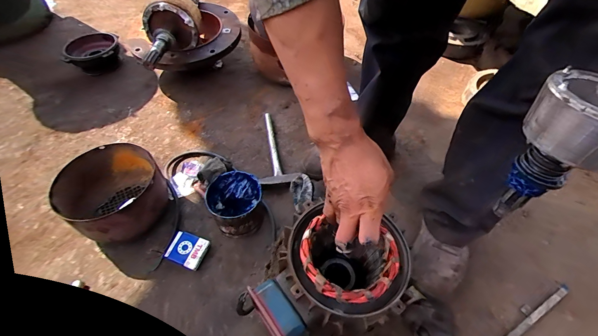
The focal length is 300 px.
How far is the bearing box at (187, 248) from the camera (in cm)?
65.8
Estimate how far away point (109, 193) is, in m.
0.619
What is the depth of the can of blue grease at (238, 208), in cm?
69.1
